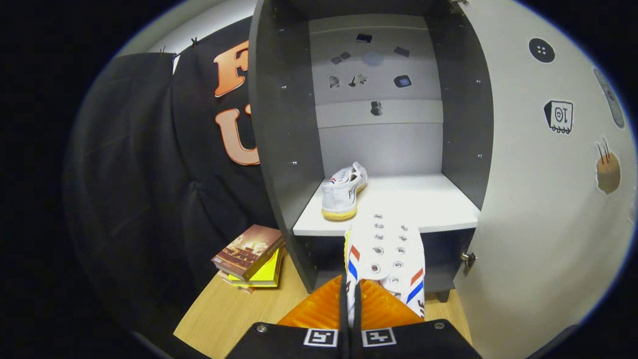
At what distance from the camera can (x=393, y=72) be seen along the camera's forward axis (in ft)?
1.43

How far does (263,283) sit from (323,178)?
0.41 meters

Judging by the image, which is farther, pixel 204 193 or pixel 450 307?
pixel 204 193

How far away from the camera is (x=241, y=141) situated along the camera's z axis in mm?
792

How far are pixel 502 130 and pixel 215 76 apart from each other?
97.2 centimetres

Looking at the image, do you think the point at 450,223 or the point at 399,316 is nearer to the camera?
the point at 399,316

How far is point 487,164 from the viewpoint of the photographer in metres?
0.25

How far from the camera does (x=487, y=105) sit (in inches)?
8.57

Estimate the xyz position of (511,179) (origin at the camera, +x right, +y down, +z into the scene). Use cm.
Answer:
(24.4, -0.7, 16.8)

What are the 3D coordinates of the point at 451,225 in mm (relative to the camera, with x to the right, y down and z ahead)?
(220, 87, 273)

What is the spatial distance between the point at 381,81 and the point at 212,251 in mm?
1148

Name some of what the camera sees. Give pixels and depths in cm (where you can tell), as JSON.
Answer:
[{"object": "wooden floor", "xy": [230, 314], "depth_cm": 43.5}, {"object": "cabinet door", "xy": [540, 222]}, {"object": "grey shoe cabinet", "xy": [279, 125], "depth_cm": 32.6}, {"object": "cabinet shelf", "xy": [425, 207], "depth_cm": 34.5}, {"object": "white sneaker", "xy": [389, 253], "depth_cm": 13.8}]

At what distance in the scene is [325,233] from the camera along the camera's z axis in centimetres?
32.8

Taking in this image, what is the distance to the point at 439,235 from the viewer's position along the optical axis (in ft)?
1.59

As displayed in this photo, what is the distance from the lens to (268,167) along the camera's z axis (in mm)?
294

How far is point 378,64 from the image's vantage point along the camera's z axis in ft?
1.44

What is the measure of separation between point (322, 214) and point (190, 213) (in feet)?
2.74

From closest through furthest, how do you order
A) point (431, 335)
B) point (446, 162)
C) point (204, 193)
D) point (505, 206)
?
1. point (431, 335)
2. point (505, 206)
3. point (446, 162)
4. point (204, 193)
